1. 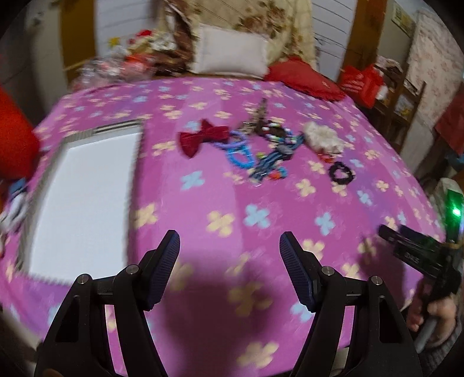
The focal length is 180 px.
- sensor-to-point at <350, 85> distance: 99.8 cm
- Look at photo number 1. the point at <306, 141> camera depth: 41.3 cm
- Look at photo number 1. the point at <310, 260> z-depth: 8.2 cm
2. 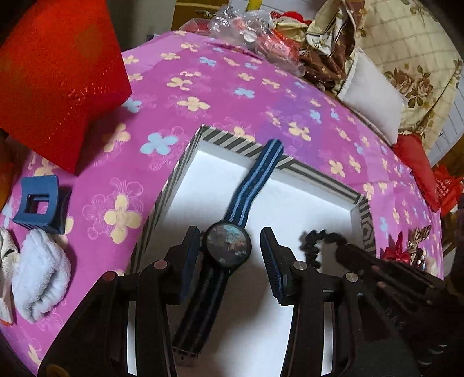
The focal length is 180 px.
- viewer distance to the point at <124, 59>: 26.1 cm
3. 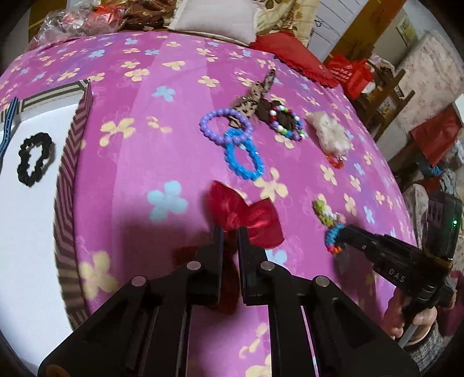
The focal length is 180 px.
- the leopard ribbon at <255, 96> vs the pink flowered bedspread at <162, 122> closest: the pink flowered bedspread
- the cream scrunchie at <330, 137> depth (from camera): 27.8 cm
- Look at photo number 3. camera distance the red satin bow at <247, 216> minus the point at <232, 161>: -5.4 cm
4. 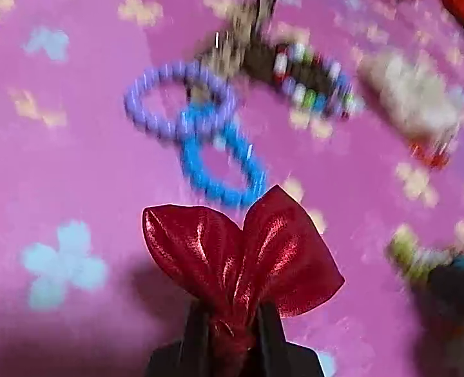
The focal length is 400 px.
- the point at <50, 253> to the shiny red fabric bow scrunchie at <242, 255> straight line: 8.8 cm
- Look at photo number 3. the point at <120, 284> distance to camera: 10.7 cm
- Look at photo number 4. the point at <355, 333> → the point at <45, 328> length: 14.6 cm
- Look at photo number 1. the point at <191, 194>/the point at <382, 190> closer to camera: the point at <191, 194>
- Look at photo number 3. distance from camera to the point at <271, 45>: 57.3 cm
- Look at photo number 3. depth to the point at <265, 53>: 49.7 cm
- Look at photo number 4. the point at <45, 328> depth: 13.8 cm
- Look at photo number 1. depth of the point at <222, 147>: 34.7 cm
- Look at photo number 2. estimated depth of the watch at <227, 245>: 13.7 cm
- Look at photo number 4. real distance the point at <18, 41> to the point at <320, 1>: 38.8 cm
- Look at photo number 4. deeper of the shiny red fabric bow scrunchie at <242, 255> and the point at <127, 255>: the point at <127, 255>
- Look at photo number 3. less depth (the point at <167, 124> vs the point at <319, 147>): the point at <167, 124>
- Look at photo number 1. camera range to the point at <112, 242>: 20.3 cm
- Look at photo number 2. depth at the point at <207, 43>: 40.0 cm
